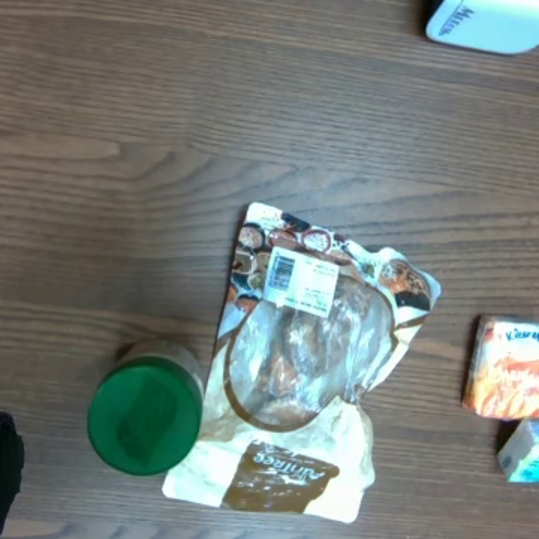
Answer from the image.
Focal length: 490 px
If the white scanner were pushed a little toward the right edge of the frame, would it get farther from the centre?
yes
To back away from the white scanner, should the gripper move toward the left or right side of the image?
left
